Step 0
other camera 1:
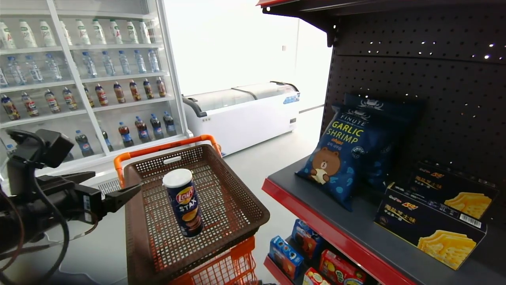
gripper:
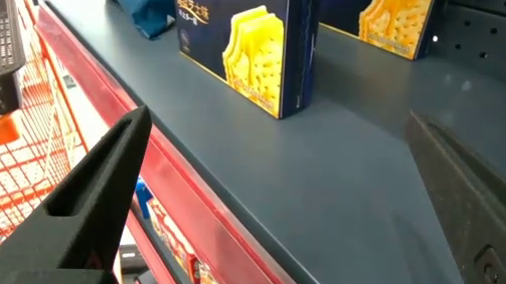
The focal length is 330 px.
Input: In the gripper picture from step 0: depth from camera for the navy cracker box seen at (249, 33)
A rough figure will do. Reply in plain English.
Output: Depth: 278 mm.
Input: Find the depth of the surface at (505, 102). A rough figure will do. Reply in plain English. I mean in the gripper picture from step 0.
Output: 308 mm.
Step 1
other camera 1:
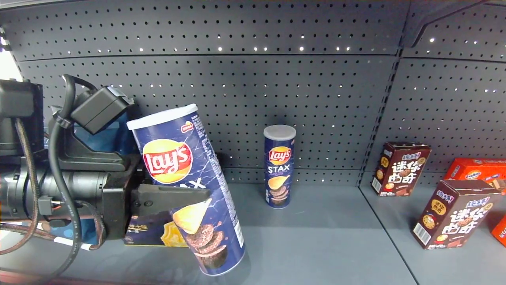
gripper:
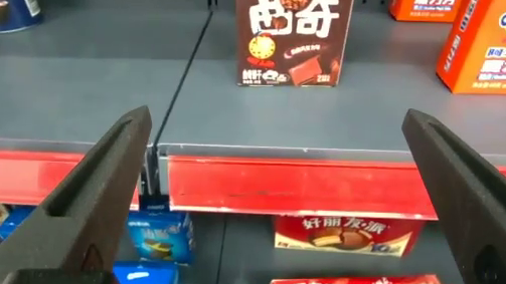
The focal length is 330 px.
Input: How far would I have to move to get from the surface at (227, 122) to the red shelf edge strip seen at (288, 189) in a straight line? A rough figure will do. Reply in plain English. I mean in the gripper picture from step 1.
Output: approx 70 mm
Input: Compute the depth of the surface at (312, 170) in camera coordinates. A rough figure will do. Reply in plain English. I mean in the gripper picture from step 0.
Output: 252 mm.
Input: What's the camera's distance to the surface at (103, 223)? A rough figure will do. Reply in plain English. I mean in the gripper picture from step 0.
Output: 84 mm or so.
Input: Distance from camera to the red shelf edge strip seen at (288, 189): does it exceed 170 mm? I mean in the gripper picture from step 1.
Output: yep
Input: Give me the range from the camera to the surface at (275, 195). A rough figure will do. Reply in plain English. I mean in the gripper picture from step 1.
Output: It's roughly 241 mm from the lens.
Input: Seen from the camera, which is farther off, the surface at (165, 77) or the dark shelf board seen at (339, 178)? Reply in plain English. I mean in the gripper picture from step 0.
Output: The surface at (165, 77).
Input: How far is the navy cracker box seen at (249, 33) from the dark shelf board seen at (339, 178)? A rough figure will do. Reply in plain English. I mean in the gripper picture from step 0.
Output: Close to 143 mm.
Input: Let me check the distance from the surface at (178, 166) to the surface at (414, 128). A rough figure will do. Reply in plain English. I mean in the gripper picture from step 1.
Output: Roughly 167 mm.
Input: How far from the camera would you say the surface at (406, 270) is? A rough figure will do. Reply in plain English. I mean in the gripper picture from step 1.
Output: That's 613 mm.
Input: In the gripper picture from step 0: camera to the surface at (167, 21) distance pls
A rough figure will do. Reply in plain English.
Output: Depth: 419 mm.
